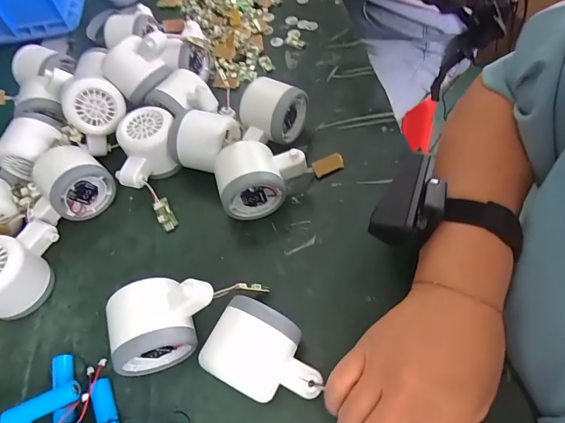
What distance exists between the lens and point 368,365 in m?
0.23

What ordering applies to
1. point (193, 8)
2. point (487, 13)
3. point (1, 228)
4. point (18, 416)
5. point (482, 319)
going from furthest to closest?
point (487, 13) > point (193, 8) > point (1, 228) > point (18, 416) > point (482, 319)

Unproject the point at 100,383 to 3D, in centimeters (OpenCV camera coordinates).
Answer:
(-13.9, 13.1, 27.8)

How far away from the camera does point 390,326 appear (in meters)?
0.23

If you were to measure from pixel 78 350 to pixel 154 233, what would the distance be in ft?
0.39

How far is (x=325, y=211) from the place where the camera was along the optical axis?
353 millimetres

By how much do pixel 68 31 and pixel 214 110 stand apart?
328 mm

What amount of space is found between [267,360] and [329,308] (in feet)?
0.27

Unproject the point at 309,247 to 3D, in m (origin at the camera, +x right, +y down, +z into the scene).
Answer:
(0.025, 0.033, 0.335)

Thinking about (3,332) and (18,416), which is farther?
(3,332)

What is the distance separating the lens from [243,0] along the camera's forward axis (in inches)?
21.11

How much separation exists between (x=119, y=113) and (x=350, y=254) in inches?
10.96

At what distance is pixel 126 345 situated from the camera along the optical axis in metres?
0.25

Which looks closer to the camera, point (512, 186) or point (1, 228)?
point (512, 186)

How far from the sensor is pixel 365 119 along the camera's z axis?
0.41 metres

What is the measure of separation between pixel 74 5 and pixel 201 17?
0.682ft

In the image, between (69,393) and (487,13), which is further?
(487,13)

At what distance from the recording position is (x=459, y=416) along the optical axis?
0.666ft

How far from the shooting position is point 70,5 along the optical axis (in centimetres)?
54.4

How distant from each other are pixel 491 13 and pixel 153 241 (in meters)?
0.69

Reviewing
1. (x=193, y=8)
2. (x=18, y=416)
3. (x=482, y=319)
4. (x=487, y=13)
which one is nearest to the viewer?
(x=482, y=319)

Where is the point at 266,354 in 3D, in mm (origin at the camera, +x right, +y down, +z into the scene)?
(-11, 97, 246)

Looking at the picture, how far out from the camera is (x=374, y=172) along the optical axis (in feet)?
1.21
